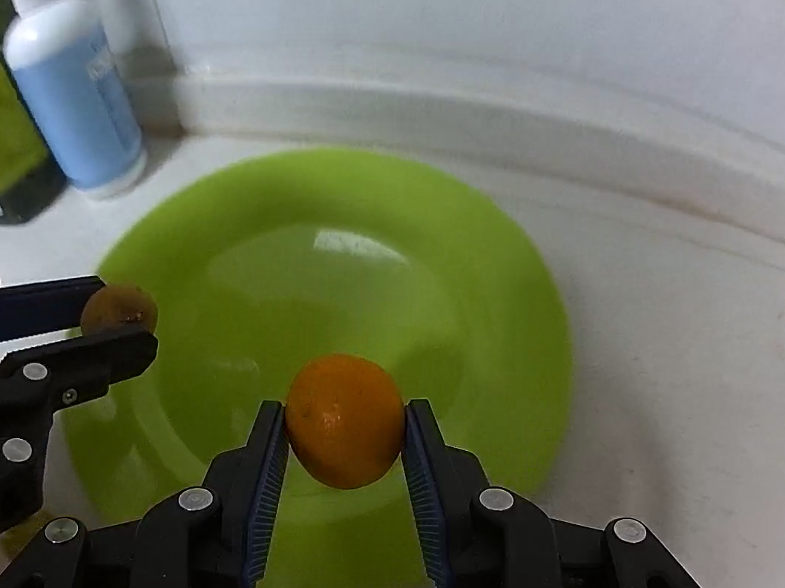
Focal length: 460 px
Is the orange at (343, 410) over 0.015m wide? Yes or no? Yes
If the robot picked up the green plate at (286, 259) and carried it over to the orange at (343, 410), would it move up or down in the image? Down
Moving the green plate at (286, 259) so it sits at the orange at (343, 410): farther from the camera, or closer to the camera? Closer
